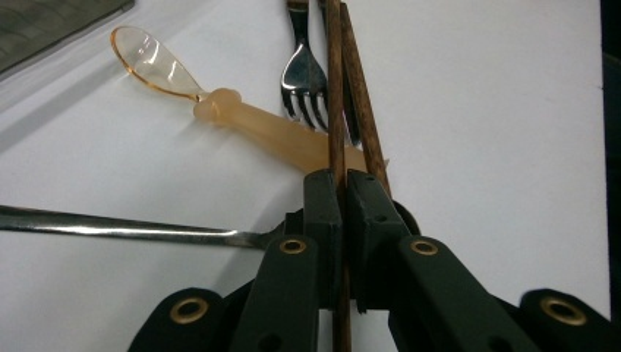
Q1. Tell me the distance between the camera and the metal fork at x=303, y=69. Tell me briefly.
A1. Maybe 16.3 cm.

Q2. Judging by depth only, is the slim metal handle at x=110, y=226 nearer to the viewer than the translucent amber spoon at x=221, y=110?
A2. yes

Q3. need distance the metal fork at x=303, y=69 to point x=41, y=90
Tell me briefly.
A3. Looks like 11.8 cm.

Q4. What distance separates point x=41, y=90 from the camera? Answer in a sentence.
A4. It's about 13.8 cm away.

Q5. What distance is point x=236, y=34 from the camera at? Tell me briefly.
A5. Depth: 17.5 cm.

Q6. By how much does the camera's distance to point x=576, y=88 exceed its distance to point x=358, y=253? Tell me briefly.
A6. Roughly 11.4 cm farther from the camera.

